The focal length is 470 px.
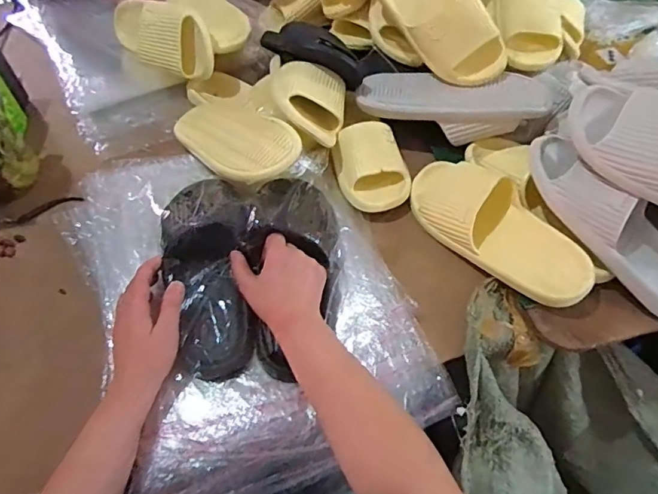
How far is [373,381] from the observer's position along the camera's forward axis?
476 mm

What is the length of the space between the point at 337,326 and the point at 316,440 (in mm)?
125

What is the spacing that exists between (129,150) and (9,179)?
0.168 m

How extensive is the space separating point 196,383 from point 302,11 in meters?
0.717

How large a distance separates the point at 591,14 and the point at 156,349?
0.999 m

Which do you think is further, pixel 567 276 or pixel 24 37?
pixel 24 37

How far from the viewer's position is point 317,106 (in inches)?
26.11

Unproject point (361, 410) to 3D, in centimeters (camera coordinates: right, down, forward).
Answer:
(3.3, 16.3, 46.5)

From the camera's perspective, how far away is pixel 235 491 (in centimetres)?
47.7

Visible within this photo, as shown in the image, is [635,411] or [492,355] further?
[635,411]

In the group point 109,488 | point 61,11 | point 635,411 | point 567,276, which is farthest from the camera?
point 61,11

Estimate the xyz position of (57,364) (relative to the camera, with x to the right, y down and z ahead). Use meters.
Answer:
(-0.304, 0.132, 0.534)

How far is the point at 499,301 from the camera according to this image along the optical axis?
579mm

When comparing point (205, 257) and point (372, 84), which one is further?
point (372, 84)

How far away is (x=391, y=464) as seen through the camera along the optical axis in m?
0.424

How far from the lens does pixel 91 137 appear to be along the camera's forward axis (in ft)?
2.430

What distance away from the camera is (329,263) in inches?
22.76

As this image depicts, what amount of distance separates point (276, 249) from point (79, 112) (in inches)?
18.20

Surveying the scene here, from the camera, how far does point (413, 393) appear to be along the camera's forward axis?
52.7cm

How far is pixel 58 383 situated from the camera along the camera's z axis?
1.726ft

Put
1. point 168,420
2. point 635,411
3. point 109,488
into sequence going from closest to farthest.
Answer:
1. point 109,488
2. point 168,420
3. point 635,411

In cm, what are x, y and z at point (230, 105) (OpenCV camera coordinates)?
(-14.9, -21.5, 71.3)

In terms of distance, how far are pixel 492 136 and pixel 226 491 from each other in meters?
0.576
